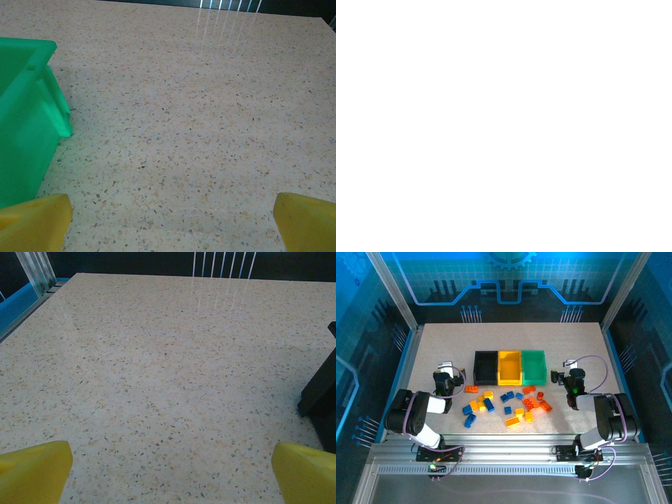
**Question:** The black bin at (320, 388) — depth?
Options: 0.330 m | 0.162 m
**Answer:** 0.162 m

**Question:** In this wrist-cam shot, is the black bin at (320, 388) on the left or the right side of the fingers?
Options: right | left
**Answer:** right

